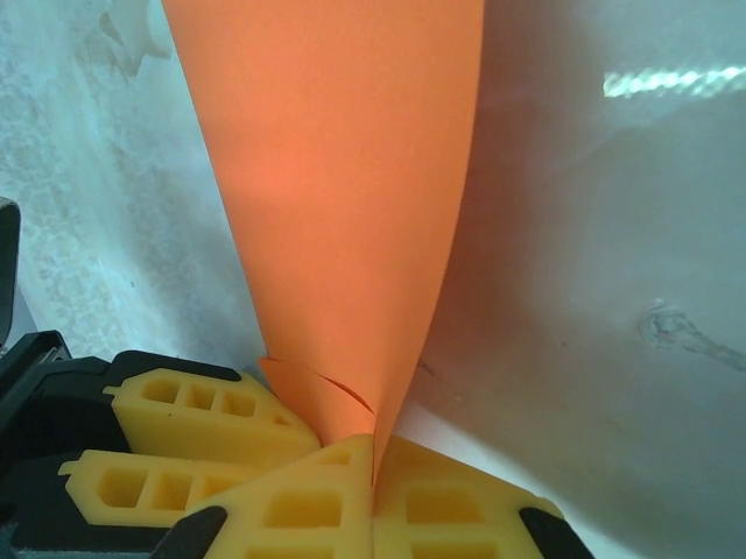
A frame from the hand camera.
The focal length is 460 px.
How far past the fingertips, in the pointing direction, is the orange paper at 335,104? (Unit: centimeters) 2.4
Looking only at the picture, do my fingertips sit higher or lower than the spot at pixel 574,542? Higher
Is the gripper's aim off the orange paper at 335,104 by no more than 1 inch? No
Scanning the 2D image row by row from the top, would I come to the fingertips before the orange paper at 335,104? No
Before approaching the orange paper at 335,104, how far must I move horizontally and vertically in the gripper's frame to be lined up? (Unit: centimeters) 0.8 left; 6.5 up
